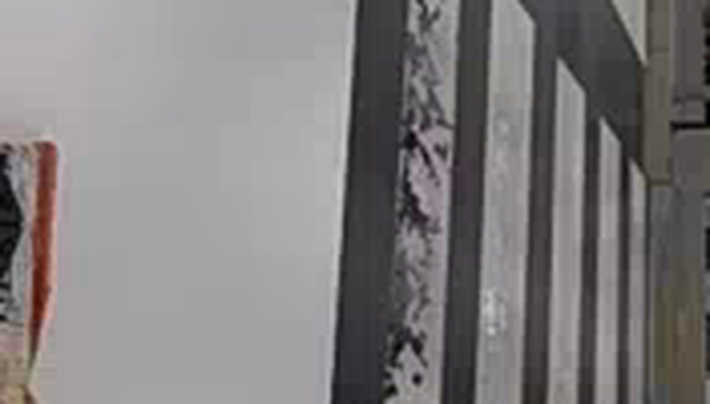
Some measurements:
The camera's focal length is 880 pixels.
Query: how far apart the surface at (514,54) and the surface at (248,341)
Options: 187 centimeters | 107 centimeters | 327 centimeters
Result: 327 centimeters
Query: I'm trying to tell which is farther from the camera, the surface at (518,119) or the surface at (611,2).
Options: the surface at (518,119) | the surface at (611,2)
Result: the surface at (611,2)
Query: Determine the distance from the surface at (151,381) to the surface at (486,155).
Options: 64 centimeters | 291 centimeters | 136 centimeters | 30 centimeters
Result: 291 centimeters
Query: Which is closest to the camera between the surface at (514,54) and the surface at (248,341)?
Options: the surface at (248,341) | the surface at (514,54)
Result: the surface at (248,341)
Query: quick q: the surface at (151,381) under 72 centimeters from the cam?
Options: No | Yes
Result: Yes
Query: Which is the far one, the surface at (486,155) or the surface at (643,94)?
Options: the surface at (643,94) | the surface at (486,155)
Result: the surface at (643,94)
